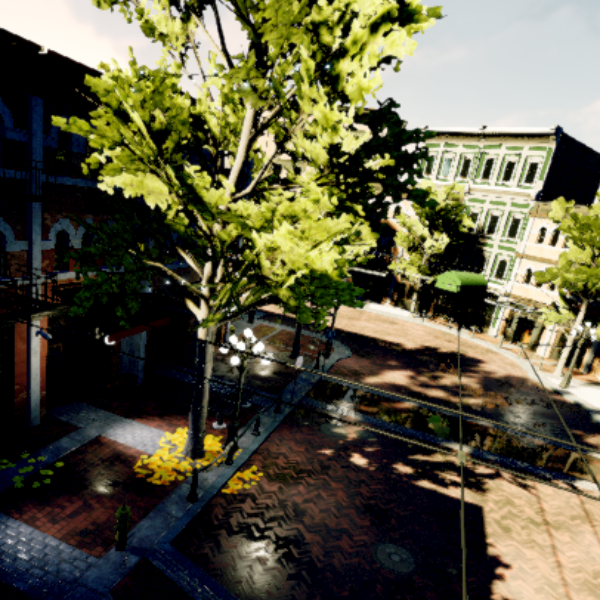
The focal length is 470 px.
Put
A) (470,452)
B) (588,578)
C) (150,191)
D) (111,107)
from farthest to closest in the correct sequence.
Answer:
(470,452)
(588,578)
(150,191)
(111,107)

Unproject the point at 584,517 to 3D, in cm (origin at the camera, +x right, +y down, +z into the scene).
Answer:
(821, 639, 1366)

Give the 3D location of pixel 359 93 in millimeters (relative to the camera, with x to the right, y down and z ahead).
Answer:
(899, -3160, 7927)

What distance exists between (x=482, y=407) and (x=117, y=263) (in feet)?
55.7

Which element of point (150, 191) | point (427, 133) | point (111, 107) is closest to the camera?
point (111, 107)

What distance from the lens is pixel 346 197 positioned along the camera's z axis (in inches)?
391

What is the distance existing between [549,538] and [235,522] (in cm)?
833

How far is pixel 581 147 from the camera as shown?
3689 cm

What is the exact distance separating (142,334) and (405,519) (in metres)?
10.3

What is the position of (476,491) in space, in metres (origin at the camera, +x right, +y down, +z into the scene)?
(5.25, 5.78, 13.96)

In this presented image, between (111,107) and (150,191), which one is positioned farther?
(150,191)

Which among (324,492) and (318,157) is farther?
(324,492)

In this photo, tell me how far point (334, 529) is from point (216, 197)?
316 inches

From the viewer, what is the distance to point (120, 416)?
14.0 m

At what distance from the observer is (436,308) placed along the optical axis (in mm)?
40071

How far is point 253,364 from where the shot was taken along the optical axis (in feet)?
68.6

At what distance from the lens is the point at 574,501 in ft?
47.5

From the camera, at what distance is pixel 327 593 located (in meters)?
8.89

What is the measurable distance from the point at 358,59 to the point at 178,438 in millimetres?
10482

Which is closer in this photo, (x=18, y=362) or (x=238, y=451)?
(x=18, y=362)

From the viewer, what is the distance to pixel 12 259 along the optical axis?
11.2 metres

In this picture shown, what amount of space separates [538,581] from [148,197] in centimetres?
1220

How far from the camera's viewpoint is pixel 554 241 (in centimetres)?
3346
